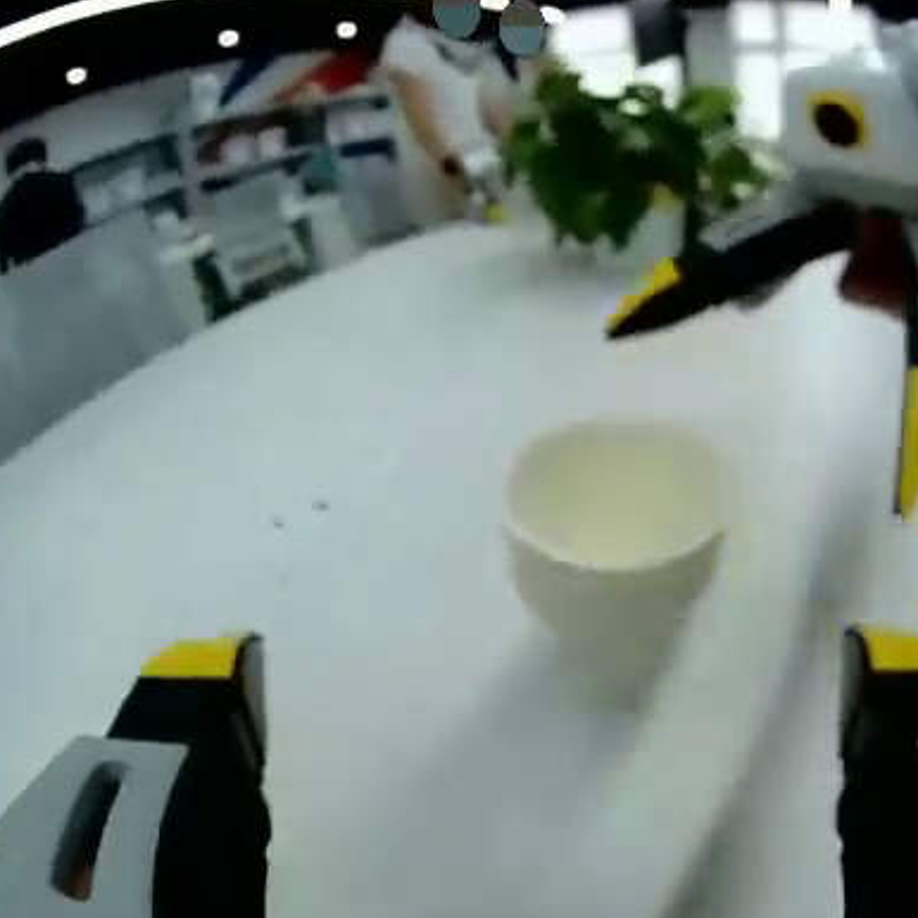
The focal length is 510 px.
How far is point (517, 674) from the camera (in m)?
0.218
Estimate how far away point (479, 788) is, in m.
0.169
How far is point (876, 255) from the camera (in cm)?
19.3
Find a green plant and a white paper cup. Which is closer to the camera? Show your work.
Green plant: pixel (595, 158), depth ≈ 56.3 cm
White paper cup: pixel (581, 562), depth ≈ 13.7 cm
Depths: 13.7 < 56.3
Closer: white paper cup
